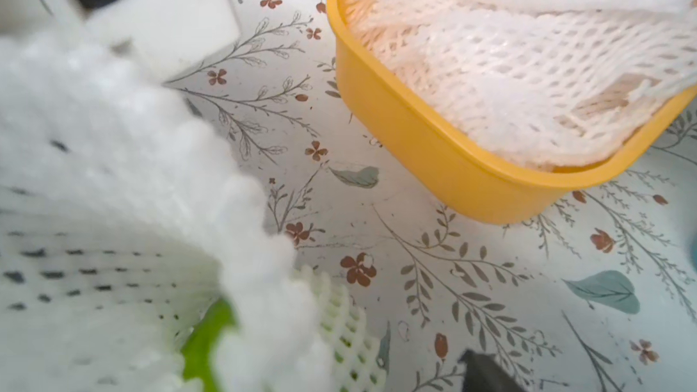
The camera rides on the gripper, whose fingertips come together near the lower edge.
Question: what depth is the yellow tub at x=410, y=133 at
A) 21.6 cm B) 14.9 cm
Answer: A)

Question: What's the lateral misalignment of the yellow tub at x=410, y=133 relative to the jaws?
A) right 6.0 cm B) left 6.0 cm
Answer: A)

